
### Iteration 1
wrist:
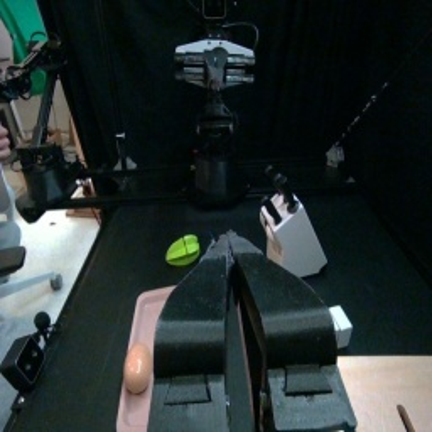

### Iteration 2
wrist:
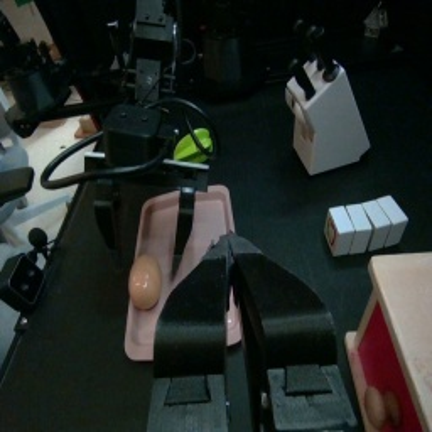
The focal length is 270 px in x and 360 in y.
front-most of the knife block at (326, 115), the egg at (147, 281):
The egg.
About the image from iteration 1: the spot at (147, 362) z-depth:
391 millimetres.
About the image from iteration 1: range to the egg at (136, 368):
376 millimetres.
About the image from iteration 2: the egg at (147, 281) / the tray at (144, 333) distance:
48 millimetres.
